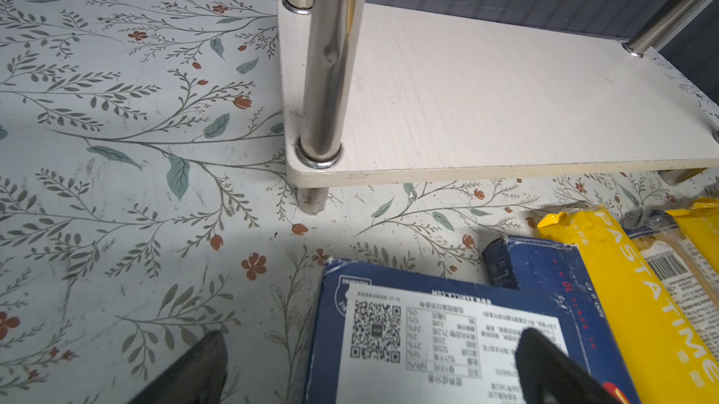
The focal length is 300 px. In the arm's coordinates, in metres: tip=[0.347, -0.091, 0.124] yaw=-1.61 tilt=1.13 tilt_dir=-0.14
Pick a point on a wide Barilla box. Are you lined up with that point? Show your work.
Wide Barilla box: at (413, 373)
Where the gripper would land if it went straight down: (350, 365)
Gap right in the picture ≈ 0.027 m
Gap up in the picture ≈ -0.002 m
Picture right, in the arm's axes = (cos(yaw), sin(yaw)) = (cos(-1.61), sin(-1.61)) = (-0.039, -0.999)
Picture up, in the arm's axes = (-sin(yaw), cos(yaw)) = (0.999, -0.039)
Move = gap right × picture right + gap up × picture up = 0.027 × (-0.039, -0.999) + (-0.002) × (0.999, -0.039) = (-0.003, -0.027) m
Goal = tip + move = (0.347, -0.091) + (-0.003, -0.027) = (0.344, -0.118) m
Distance to move = √((-0.003)² + (-0.027)²) = 0.027 m
Lined up (within 0.02 m)? 0.027 ≥ 0.02, so no
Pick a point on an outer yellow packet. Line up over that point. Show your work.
Outer yellow packet: at (687, 391)
Where the gripper would land if it went straight down: (350, 365)
Gap right in the picture ≈ 0.242 m
Gap up in the picture ≈ -0.005 m
Picture right, in the arm's axes = (cos(yaw), sin(yaw)) = (cos(-1.61), sin(-1.61)) = (-0.039, -0.999)
Picture up, in the arm's axes = (-sin(yaw), cos(yaw)) = (0.999, -0.039)
Move = gap right × picture right + gap up × picture up = 0.242 × (-0.039, -0.999) + (-0.005) × (0.999, -0.039) = (-0.014, -0.242) m
Goal = tip + move = (0.347, -0.091) + (-0.014, -0.242) = (0.333, -0.333) m
Distance to move = √((-0.014)² + (-0.242)²) = 0.242 m
Lined up before moving (within 0.02 m)? 0.242 ≥ 0.02, so no
